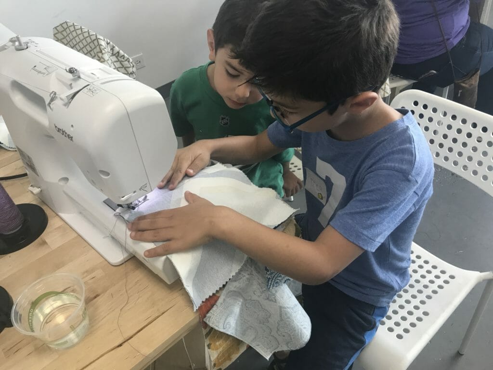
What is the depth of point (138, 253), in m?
0.725
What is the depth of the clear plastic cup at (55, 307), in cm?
70.2
